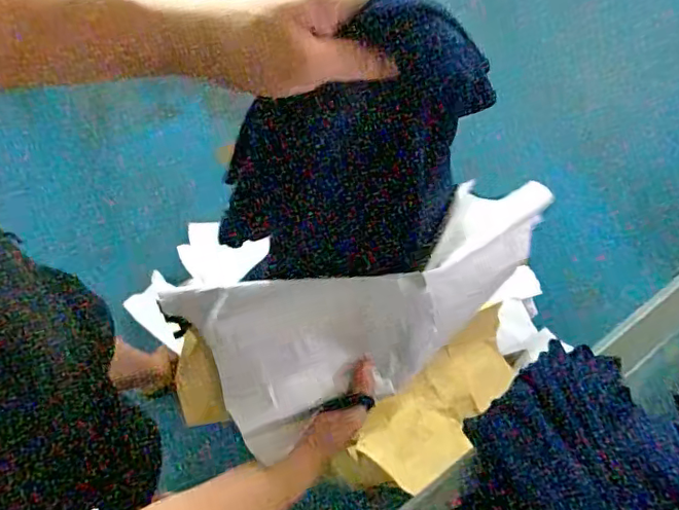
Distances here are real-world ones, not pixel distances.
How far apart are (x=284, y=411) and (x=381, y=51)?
0.351 metres

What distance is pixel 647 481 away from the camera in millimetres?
625

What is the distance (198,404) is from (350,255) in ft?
0.670

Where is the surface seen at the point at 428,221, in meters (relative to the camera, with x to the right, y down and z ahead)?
(0.077, -0.029, 0.502)

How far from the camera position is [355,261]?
52.2 cm

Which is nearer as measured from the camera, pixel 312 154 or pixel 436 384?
pixel 312 154

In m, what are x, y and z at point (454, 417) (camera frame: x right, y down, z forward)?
(0.215, 0.305, 1.080)

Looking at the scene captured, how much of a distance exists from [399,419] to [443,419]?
90mm

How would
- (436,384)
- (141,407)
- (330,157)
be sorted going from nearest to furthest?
(330,157) → (141,407) → (436,384)

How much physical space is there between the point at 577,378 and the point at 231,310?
0.420 metres

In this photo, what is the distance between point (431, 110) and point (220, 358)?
292mm

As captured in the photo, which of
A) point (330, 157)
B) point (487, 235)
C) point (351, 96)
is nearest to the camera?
point (351, 96)

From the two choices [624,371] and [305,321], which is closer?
[305,321]

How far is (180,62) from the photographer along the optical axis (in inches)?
14.34

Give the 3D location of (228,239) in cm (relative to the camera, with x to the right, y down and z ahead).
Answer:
(-9.3, -1.3, 48.8)

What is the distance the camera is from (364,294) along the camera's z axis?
1.745 feet

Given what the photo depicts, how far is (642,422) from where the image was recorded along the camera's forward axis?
644 millimetres

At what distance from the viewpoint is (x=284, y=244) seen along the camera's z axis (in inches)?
20.01

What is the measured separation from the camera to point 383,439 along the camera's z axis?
1.009 meters

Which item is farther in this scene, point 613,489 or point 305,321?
point 613,489

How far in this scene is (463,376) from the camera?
44.46 inches

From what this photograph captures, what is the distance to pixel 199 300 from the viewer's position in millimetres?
531

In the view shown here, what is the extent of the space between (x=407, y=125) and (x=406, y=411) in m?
0.734
